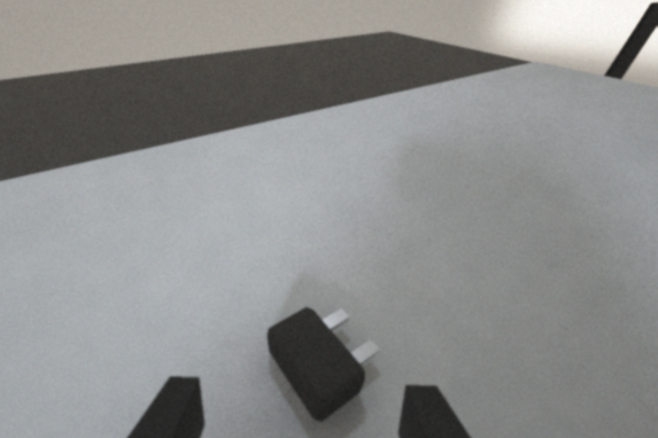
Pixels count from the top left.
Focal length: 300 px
(1) gap between jaw tips and the surface at (237,378) (m)? Just the number.
Solution: 0.062
(2) Estimate the left/right move needed to align the gripper with the charger at (318,360). Give it in m.
Solution: right 0.007
(3) Is the surface at (157,388) on the gripper's line, within 0.035m? Reply YES or NO.
Solution: NO.
(4) Robot: what's my move to the surface at (83,169) in my own frame, on all axes (m)?
Solution: left 0.216, up 0.057 and forward 0.223
